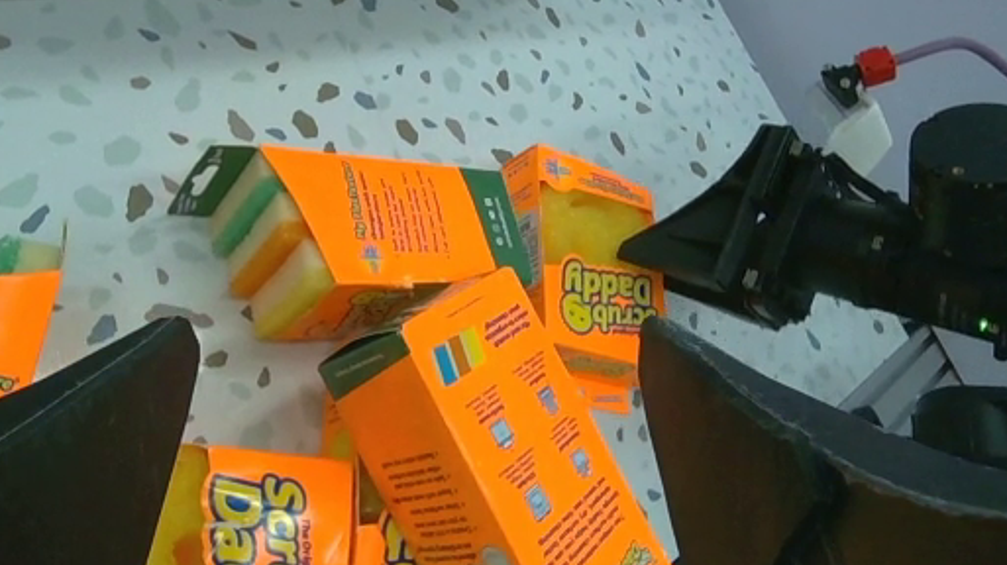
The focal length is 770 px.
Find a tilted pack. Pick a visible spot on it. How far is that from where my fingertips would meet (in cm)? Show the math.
Where the fingertips would meet: at (413, 331), depth ≈ 14.8 cm
Tilted pack: at (503, 483), depth ≈ 28.5 cm
Forward = object depth − fingertip depth = 28.5 − 14.8 = 13.7 cm
Right of the fingertips ≈ 2.6 cm
Down from the fingertips ≈ 8.0 cm
Total distance = √(forward² + right² + down²) = √(13.7² + 2.6² + 8.0²) = 16.1 cm
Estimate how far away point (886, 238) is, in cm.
39.9
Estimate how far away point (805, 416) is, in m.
0.093
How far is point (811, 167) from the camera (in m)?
0.425
